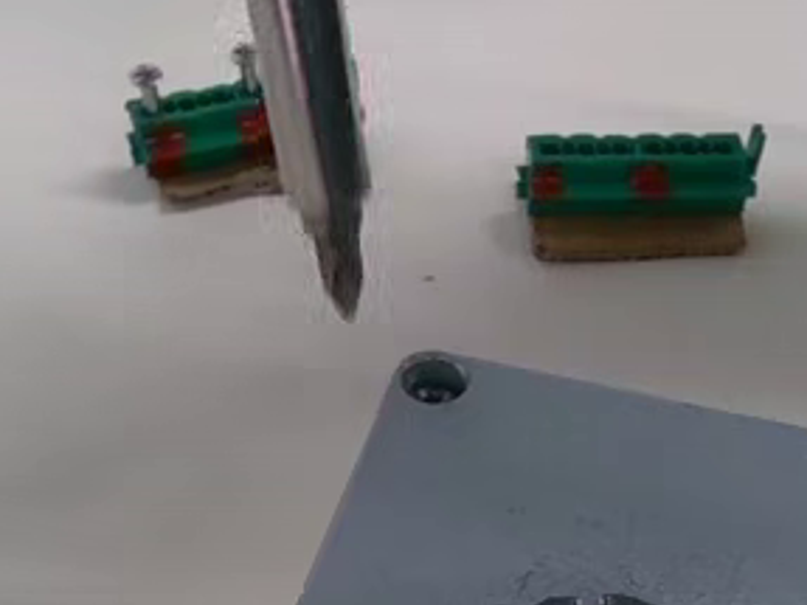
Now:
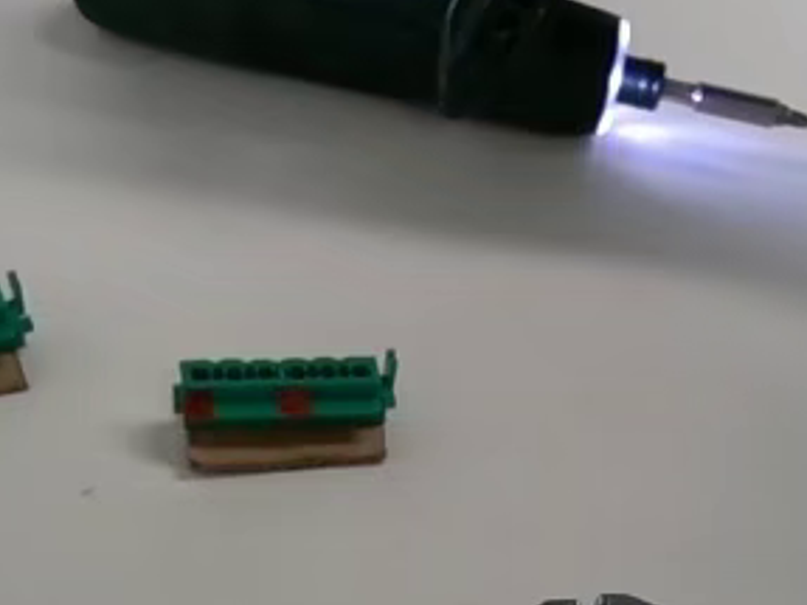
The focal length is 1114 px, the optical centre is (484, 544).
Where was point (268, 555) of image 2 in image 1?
[625, 344]
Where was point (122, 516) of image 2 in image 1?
[466, 302]
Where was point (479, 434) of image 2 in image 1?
out of view
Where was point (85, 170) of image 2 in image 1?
out of view
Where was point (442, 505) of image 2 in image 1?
out of view
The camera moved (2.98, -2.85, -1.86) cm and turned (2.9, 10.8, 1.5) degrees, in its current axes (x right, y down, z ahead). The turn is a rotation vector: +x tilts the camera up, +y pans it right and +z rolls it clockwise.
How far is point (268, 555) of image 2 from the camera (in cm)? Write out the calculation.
In image 1: (625, 344)
Lens distortion: small
Corrected for the turn = (625, 344) rotated by (-2.9, -10.8, -1.5) degrees = (409, 402)
Parallax in y = 402 - 555 = -153 px
Pixels from centre = 402 - 544 = -142 px
Depth = (focal length * move down - pixels from centre * move ahead) / parallax = (1114 * (-2.85) - (-142) * (-1.86)) / (-153) = (-3174.9 - 264.12) / (-153) = -3439.02 / (-153) = 22.5 cm
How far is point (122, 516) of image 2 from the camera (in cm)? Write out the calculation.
In image 1: (466, 302)
Lens distortion: small
Corrected for the turn = (466, 302) rotated by (-2.9, -10.8, -1.5) degrees = (248, 359)
Parallax in y = 359 - 516 = -157 px
Pixels from centre = 359 - 544 = -185 px
Depth = (focal length * move down - pixels from centre * move ahead) / parallax = (1114 * (-2.85) - (-185) * (-1.86)) / (-157) = (-3174.9 - 344.1) / (-157) = -3519 / (-157) = 22.4 cm
